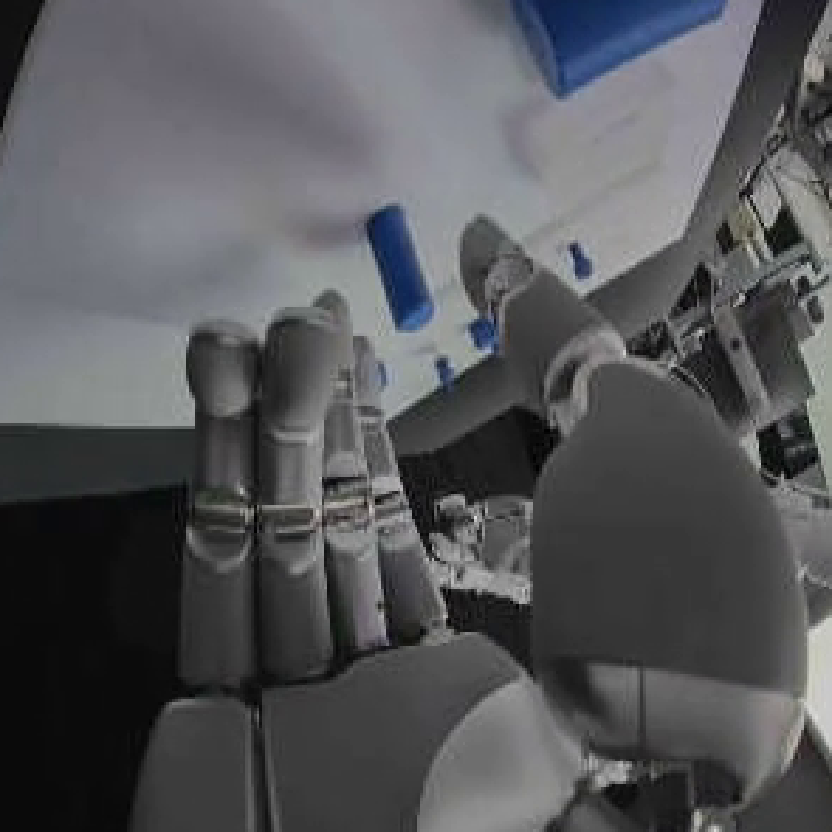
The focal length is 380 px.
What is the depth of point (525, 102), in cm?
13.1
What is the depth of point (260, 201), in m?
0.116
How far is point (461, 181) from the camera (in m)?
0.158
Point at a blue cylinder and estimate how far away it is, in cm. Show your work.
Position in the image: (387, 229)
Endpoints: (381, 211), (418, 329)
Size in the image = sqrt((418 - 381)^2 + (329 - 211)^2) = 124 px
Real size: about 4.2 cm
Distance = focal length * real size / size in the image = 380 * 4.2 / 124 = 12.9 cm
